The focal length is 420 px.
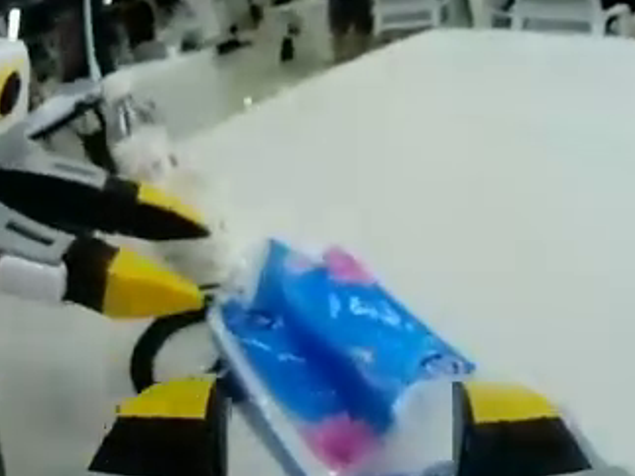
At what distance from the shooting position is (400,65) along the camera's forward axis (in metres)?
0.78

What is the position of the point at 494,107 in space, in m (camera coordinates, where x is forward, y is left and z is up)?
(0.496, -0.233, 0.169)

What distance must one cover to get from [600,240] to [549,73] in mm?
440

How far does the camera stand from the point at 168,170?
0.36 m

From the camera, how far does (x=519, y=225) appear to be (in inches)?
11.68

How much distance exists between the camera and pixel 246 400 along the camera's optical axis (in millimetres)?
233

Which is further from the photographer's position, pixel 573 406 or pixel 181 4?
pixel 181 4

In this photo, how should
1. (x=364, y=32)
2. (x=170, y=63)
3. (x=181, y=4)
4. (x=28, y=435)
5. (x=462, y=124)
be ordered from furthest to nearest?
(x=181, y=4) → (x=364, y=32) → (x=170, y=63) → (x=462, y=124) → (x=28, y=435)

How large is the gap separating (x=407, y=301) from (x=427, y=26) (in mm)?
2836

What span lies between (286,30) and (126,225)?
5.24 m

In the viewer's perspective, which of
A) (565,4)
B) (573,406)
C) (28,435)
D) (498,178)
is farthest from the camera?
(565,4)

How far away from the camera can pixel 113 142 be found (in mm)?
339

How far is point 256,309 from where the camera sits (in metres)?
0.24

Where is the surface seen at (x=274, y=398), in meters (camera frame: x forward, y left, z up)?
(0.204, 0.023, -0.083)

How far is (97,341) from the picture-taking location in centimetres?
30.9

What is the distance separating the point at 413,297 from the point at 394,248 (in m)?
0.06

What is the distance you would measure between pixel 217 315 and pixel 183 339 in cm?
6.3

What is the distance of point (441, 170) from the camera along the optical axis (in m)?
0.40

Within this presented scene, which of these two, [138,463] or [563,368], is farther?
[563,368]

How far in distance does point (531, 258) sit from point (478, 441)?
22.3 centimetres

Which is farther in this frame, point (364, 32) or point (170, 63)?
point (364, 32)

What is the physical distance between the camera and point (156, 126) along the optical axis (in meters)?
0.35

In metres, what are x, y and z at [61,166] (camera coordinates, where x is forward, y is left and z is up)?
(0.203, 0.145, 0.037)
